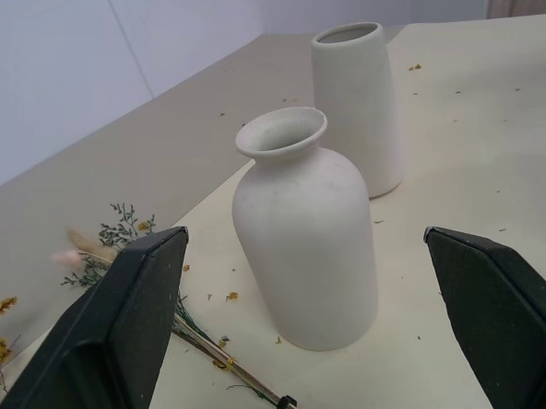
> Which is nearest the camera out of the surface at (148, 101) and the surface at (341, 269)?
surface at (341, 269)
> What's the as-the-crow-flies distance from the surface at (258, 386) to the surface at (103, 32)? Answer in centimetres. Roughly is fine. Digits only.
68
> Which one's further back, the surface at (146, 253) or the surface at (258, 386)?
surface at (258, 386)
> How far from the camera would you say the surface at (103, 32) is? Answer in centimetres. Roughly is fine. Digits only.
65
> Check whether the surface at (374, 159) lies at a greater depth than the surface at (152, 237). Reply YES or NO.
YES
